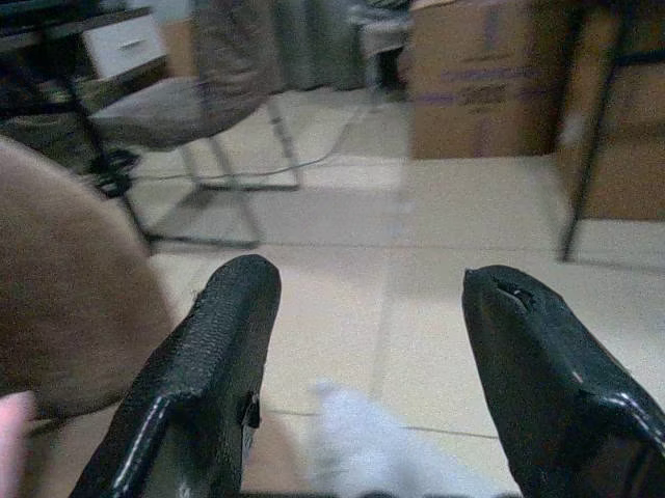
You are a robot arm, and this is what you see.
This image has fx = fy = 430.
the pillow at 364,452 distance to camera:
15.4 in
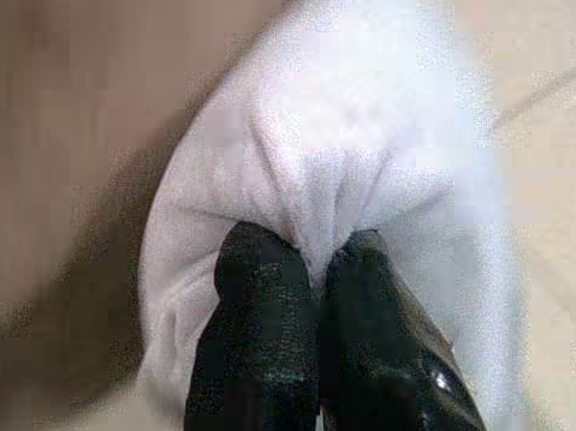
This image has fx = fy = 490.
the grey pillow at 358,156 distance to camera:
3.3 in
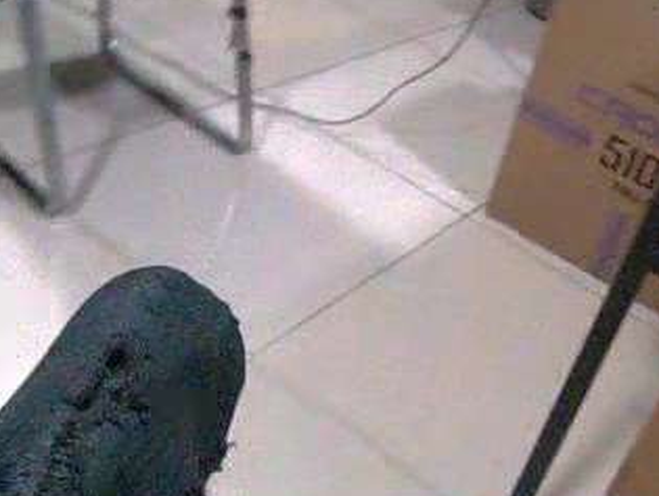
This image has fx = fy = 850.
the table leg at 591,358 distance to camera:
30.9 in
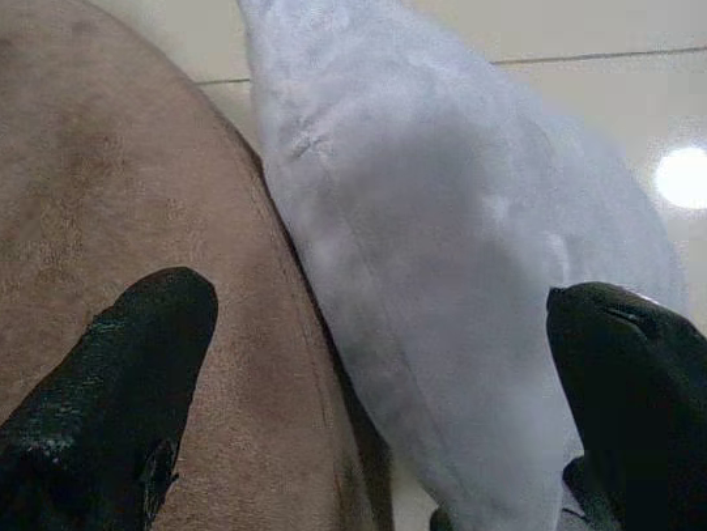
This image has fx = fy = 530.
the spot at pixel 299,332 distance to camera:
8.0 in
